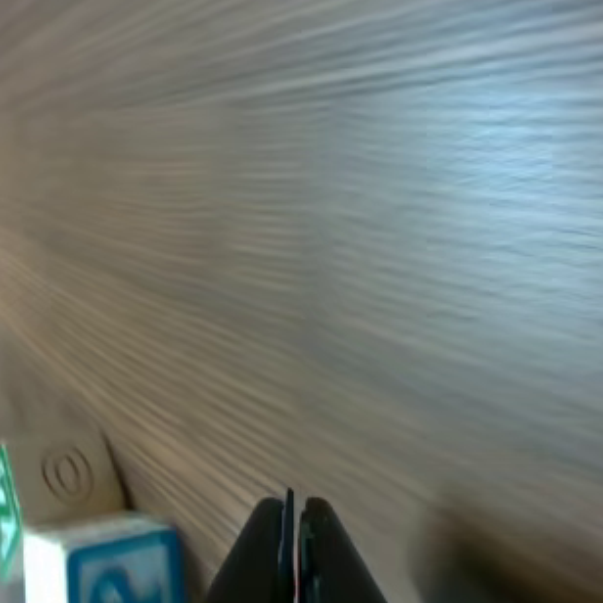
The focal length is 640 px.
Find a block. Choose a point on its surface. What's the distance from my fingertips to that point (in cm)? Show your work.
Where the fingertips would meet: pixel (293, 527), depth ≈ 9.5 cm
Block: pixel (102, 576), depth ≈ 14.3 cm
Forward = object depth − fingertip depth = 14.3 − 9.5 = 4.8 cm
Right of the fingertips ≈ -4.3 cm
Down from the fingertips ≈ 2.9 cm
Total distance = √(forward² + right² + down²) = √(4.8² + (-4.3)² + 2.9²) = 7.1 cm
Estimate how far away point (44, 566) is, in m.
0.149
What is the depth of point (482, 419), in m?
0.092
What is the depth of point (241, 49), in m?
0.142
